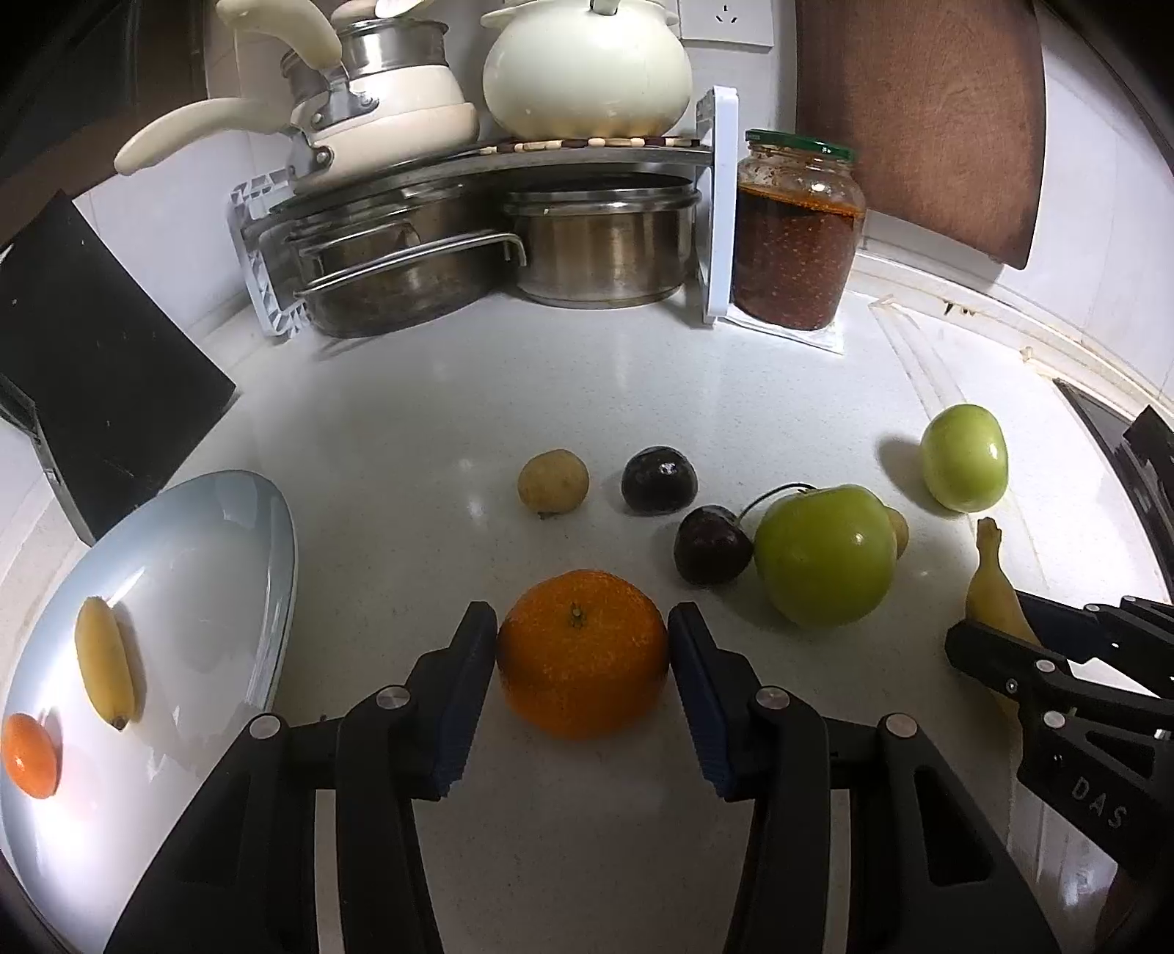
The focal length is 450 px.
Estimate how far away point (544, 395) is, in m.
0.243
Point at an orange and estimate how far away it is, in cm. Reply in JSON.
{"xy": [585, 641], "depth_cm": 10.1}
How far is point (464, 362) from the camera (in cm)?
27.7
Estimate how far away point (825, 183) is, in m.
0.207
